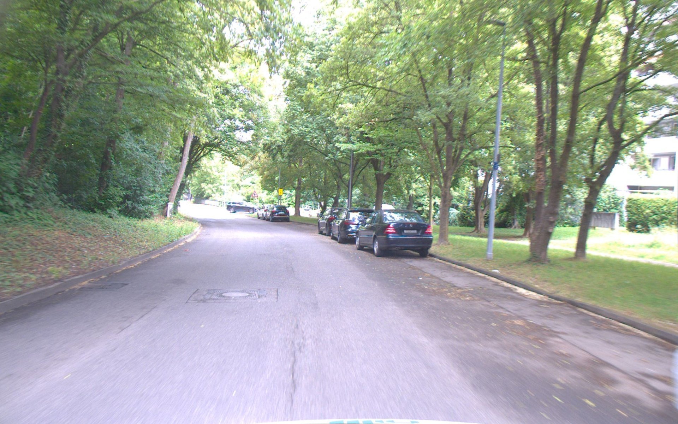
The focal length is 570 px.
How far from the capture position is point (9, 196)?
13436mm

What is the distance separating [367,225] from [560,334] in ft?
41.8

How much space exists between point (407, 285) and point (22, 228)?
9.02 m

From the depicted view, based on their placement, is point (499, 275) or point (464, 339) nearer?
point (464, 339)

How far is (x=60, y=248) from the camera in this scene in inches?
522

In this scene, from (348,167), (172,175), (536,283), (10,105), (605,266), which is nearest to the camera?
(536,283)

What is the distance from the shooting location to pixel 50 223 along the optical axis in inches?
585

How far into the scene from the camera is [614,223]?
41460 mm

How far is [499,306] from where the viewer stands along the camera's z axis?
9054 millimetres

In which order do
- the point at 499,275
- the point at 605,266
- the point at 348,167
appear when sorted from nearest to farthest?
the point at 499,275
the point at 605,266
the point at 348,167

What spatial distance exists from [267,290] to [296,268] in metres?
3.89

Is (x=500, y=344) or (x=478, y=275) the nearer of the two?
(x=500, y=344)

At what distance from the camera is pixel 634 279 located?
11.1m

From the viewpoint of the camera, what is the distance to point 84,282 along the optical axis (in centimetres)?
1077

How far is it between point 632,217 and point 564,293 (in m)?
34.3

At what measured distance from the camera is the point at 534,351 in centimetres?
613

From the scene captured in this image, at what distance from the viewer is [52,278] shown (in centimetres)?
1012

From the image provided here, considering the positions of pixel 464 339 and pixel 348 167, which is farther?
pixel 348 167

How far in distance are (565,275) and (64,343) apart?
942 centimetres

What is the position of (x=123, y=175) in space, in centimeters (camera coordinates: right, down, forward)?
(-1118, -158, 2883)

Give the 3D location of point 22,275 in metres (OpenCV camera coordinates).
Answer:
(-5.50, 1.08, 9.72)

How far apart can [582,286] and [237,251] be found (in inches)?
464

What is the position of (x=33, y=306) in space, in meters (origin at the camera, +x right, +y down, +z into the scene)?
(-4.60, 1.38, 8.43)
